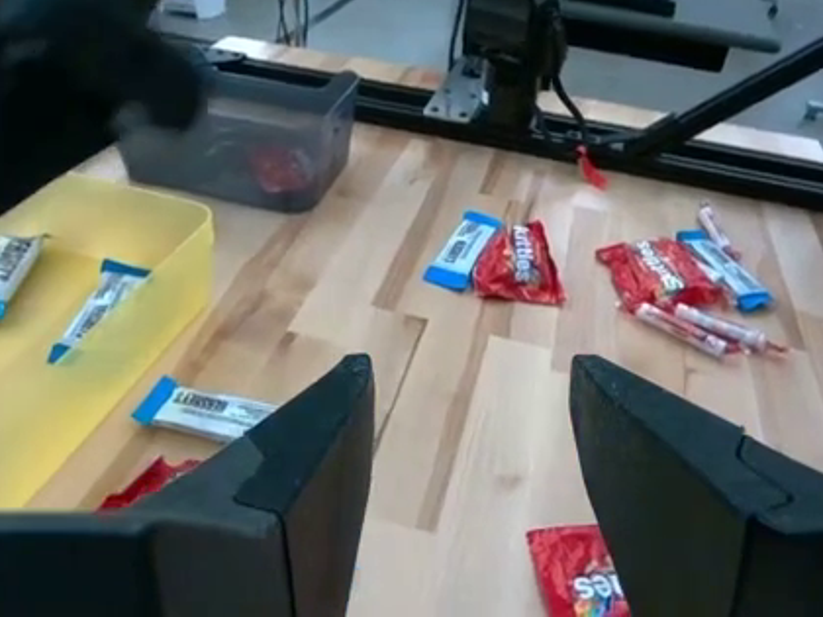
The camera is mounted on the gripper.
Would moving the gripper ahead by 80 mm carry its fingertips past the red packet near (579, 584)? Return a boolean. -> false
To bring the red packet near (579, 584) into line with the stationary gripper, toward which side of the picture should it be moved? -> left
